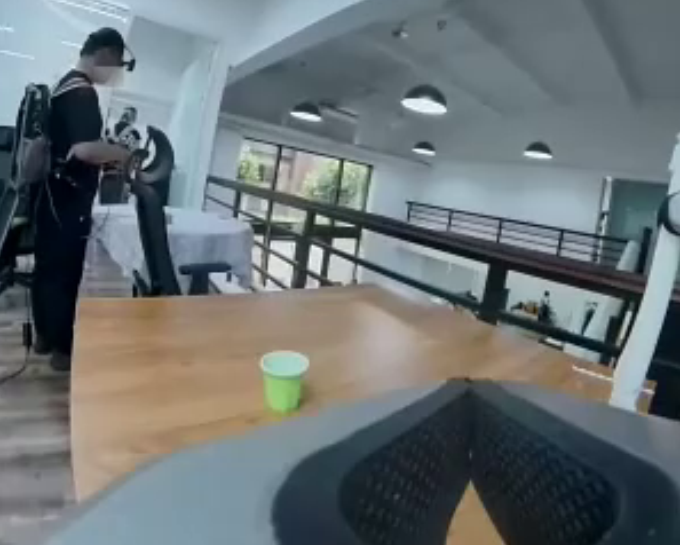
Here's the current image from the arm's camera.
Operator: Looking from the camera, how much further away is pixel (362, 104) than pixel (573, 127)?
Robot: Roughly 4.6 feet.
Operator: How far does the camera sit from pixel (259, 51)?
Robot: Roughly 9.1 feet.
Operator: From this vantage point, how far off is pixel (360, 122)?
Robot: Roughly 20.8 feet.
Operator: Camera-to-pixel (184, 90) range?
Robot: Roughly 12.5 feet.
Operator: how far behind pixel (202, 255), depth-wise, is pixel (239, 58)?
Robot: Roughly 4.4 feet.
